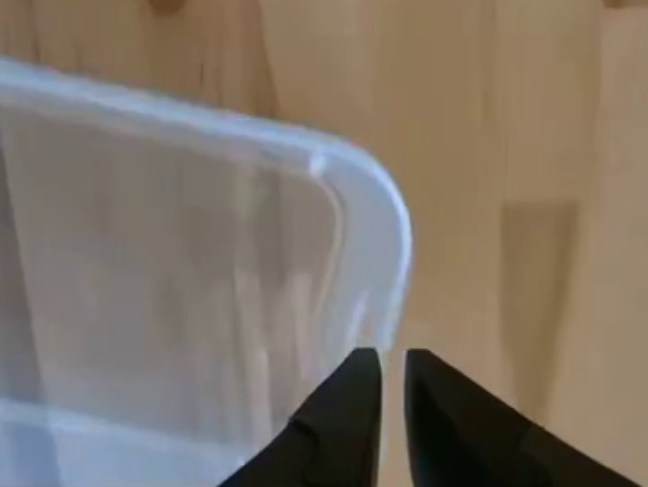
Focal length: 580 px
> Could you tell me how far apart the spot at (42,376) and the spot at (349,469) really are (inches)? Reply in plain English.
The real-world distance between the spot at (42,376) and the spot at (349,469) is approximately 8.2 in.
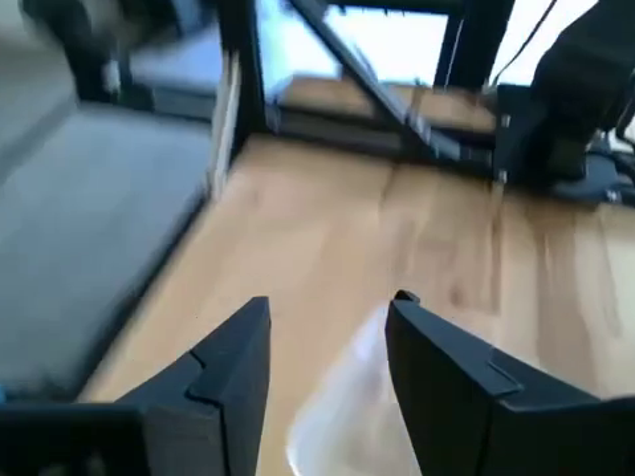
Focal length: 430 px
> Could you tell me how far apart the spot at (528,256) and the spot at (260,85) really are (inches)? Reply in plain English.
The real-world distance between the spot at (528,256) and the spot at (260,85) is approximately 13.8 in.
